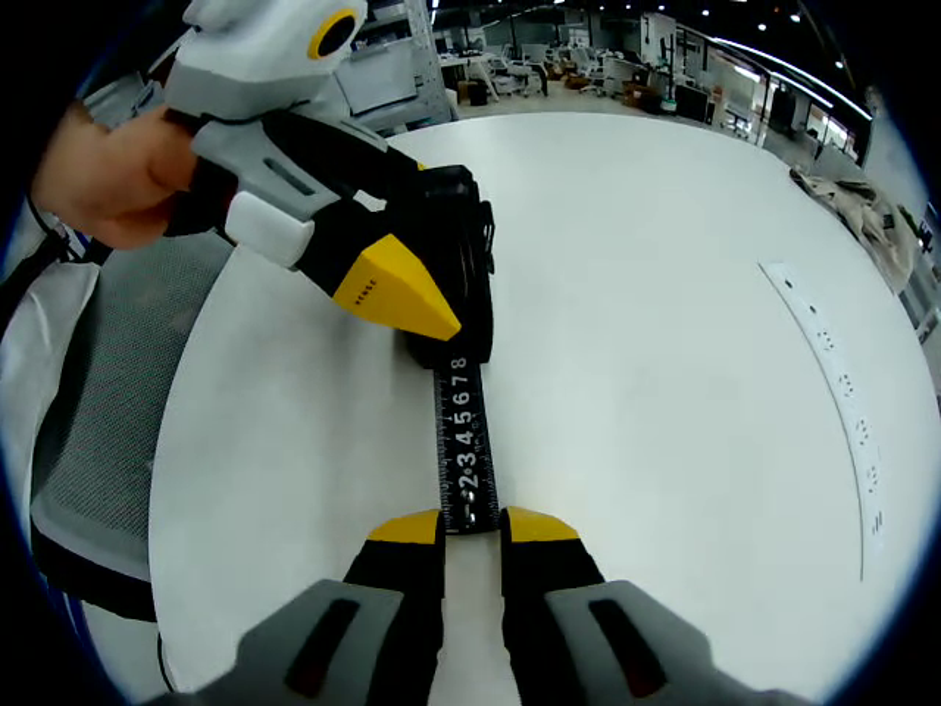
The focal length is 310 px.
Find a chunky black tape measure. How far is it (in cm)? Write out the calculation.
Location: (465, 459)
Edge pixels: (436, 449), (489, 442)
Size in the image = √((489 − 436)² + (449 − 442)²) = 53 px
Real size ≈ 2.2 cm
Distance = focal length × real size / size in the image = 310 × 2.2 / 53 = 12.9 cm
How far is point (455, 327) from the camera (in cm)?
11.8
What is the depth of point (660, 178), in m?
0.258
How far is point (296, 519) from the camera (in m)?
0.131
